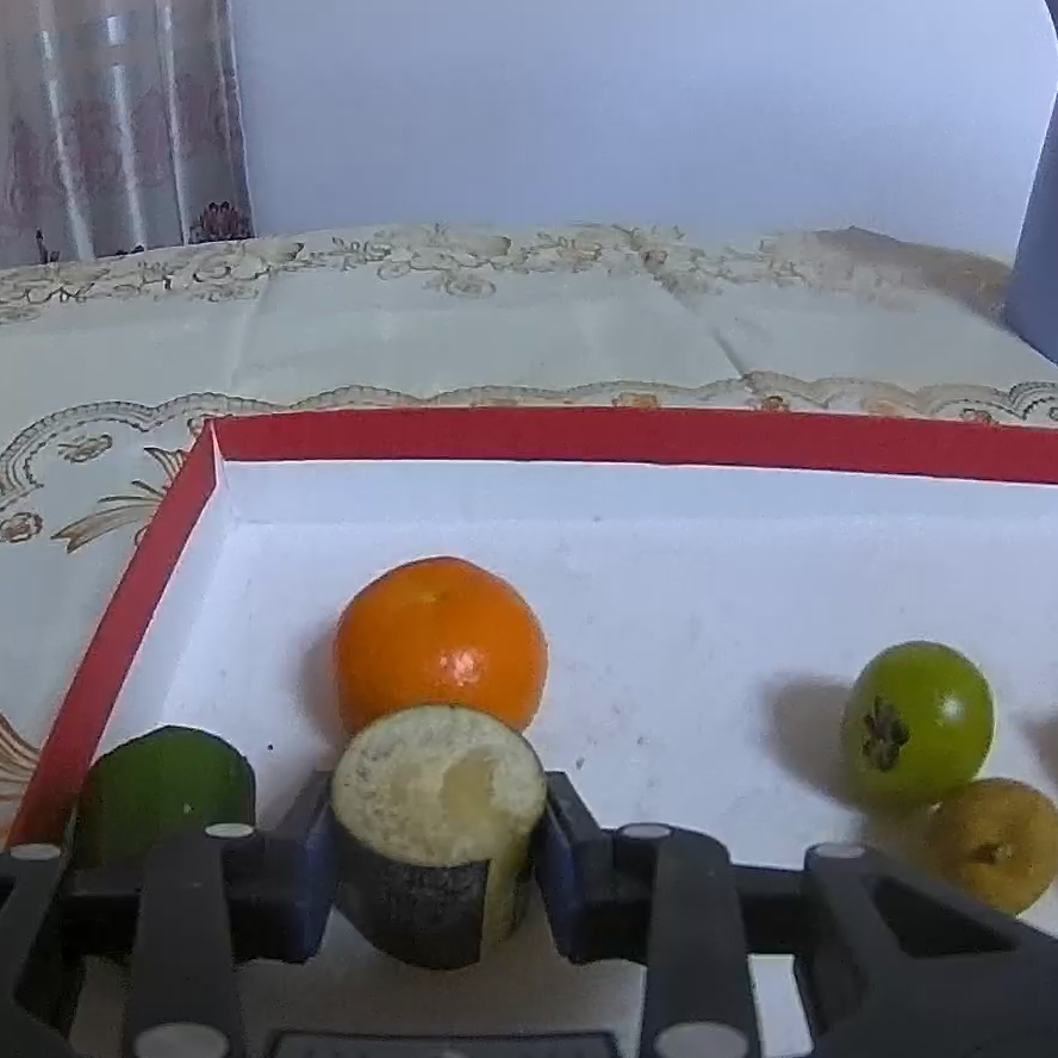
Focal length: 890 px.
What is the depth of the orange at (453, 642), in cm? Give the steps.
True span ≈ 4.3 cm
Edge pixels: (334, 644), (544, 642)
Apparent span = √((544 − 334)² + (644 − 642)²) = 210 px
Depth = focal length × true span ÷ apparent span = 890 × 4.3 ÷ 210 = 18.2 cm
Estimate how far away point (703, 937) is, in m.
0.077
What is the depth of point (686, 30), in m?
0.865
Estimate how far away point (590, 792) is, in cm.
18.0
